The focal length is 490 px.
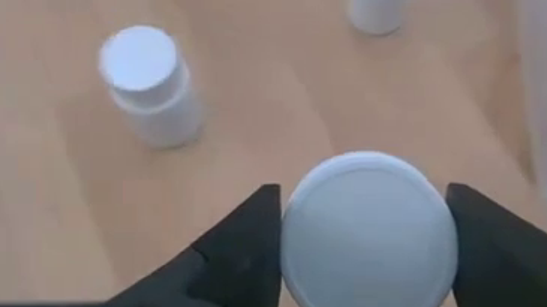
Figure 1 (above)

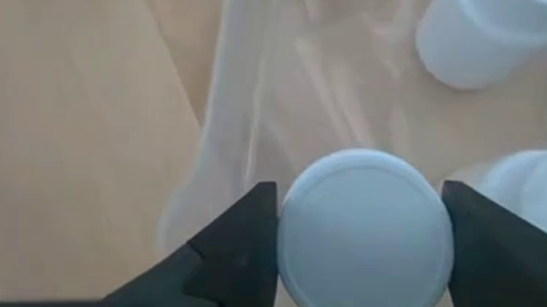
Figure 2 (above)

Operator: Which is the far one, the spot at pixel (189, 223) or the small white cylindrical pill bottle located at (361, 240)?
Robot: spot at pixel (189, 223)
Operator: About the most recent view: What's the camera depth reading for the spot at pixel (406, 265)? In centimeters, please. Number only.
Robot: 9.5
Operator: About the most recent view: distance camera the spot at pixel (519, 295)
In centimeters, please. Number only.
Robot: 6.6
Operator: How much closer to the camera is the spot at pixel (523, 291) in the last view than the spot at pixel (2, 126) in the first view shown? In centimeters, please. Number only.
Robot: 22.8
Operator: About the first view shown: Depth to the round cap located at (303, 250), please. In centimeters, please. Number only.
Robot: 9.8
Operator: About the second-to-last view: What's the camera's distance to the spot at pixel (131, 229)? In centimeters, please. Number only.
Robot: 27.2
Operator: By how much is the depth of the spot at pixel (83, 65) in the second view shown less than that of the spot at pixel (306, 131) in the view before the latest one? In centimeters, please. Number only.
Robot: 9.0
